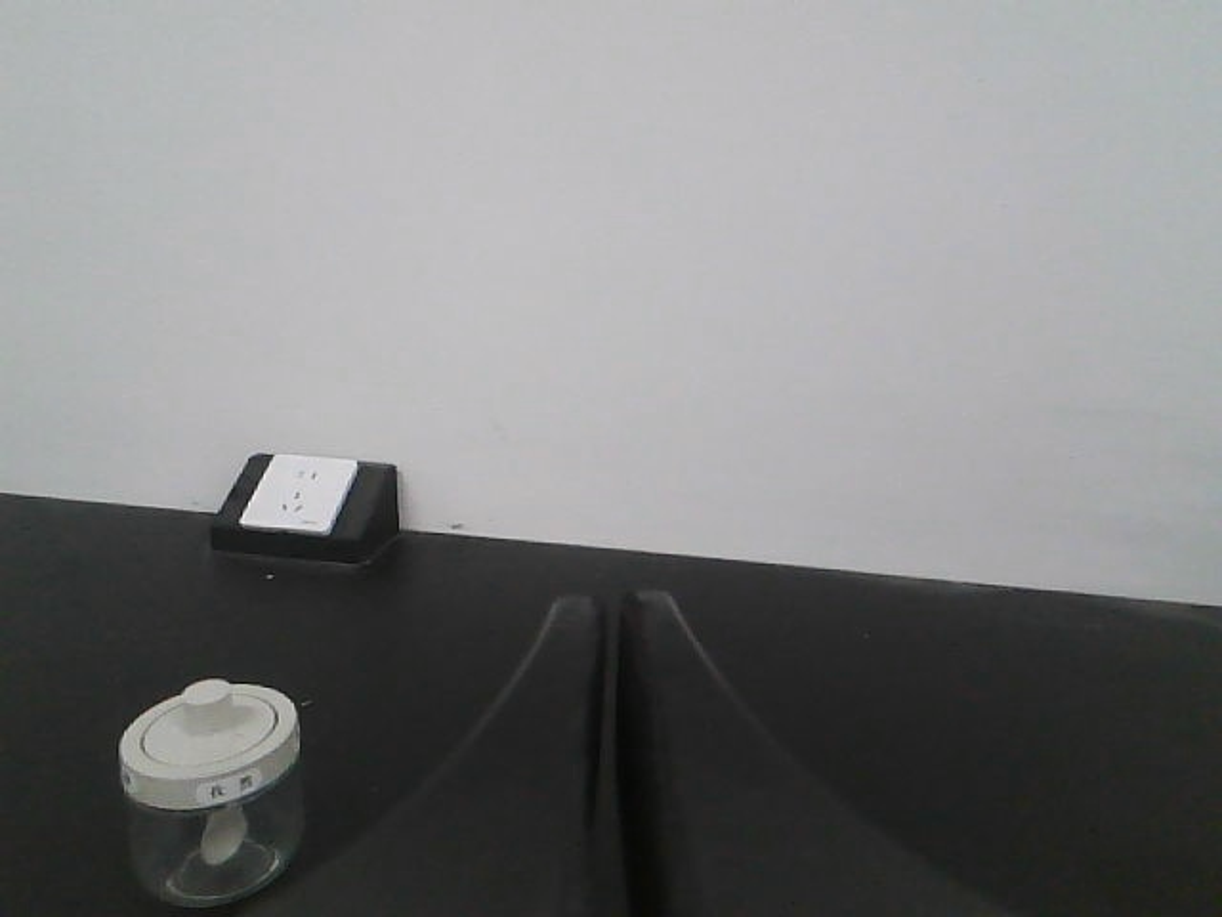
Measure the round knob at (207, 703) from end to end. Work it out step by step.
True size ≈ 2.6 cm
Edges: (206, 681), (210, 732)
Size in pixels = √((210 − 206)² + (732 − 681)²) = 51 px
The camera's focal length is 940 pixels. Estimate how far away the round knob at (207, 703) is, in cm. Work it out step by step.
Depth = focal length × true size / size in pixels = 940 × 2.6 / 51 = 47.9 cm
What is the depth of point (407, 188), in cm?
84.3
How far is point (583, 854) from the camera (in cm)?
6.7
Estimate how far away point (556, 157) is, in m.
0.814
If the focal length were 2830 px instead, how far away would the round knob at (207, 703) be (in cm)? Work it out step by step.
Depth = focal length × true size / size in pixels = 2830 × 2.6 / 51 = 144.3 cm
